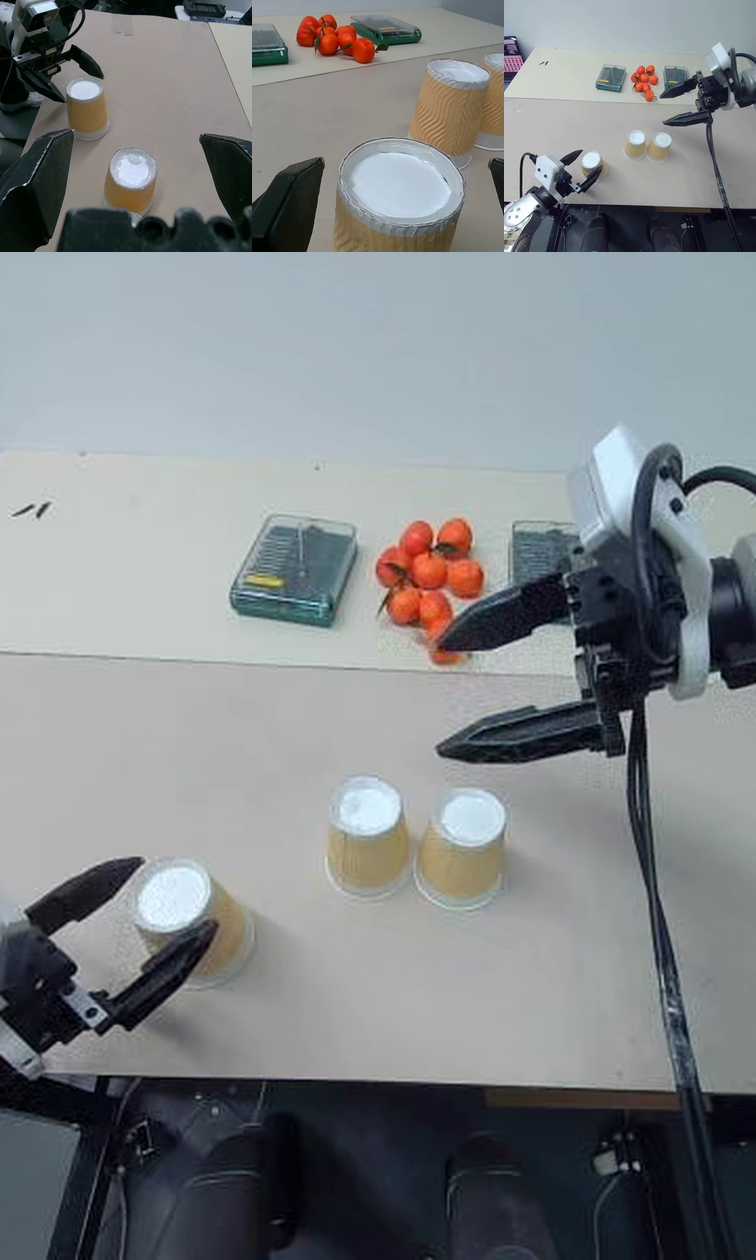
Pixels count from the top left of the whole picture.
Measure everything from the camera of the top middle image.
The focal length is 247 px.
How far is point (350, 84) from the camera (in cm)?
36.9
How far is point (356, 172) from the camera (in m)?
0.113
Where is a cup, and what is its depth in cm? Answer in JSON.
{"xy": [397, 219], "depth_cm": 9.5}
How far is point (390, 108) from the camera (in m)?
0.319
